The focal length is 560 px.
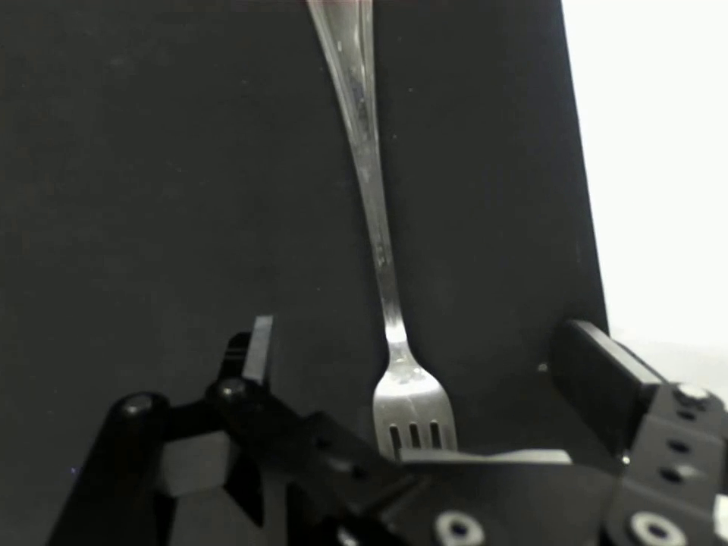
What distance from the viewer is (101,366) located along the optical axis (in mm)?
187

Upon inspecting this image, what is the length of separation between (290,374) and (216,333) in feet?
0.092

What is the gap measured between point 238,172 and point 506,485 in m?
0.112

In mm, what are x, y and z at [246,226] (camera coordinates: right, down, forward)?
(-36, -14, 165)

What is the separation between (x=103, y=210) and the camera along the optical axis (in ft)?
0.544

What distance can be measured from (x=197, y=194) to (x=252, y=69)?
0.130 ft

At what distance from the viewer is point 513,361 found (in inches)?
6.95

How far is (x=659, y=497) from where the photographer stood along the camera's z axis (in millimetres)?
80

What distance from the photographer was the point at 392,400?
18.2 cm

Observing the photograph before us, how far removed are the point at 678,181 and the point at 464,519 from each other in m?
0.121

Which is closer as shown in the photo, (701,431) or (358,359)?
(701,431)

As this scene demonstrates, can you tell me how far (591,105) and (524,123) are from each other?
0.054 ft

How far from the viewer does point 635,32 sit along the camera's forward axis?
0.141m

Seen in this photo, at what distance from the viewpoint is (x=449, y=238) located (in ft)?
0.534

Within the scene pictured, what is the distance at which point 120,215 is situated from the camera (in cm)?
16.6

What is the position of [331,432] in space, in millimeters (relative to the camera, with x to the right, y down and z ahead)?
(-6, 28, 96)

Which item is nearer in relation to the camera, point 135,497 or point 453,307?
point 135,497

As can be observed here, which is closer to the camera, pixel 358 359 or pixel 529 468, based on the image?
pixel 529 468

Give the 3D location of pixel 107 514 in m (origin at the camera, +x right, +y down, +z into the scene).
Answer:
(-0.037, 0.035, 0.077)

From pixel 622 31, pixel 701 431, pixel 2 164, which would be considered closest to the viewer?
pixel 701 431

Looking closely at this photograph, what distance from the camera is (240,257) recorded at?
0.554ft

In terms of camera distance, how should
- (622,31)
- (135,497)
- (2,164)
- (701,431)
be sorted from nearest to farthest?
(135,497), (701,431), (622,31), (2,164)

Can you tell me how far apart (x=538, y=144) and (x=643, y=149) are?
0.027 metres
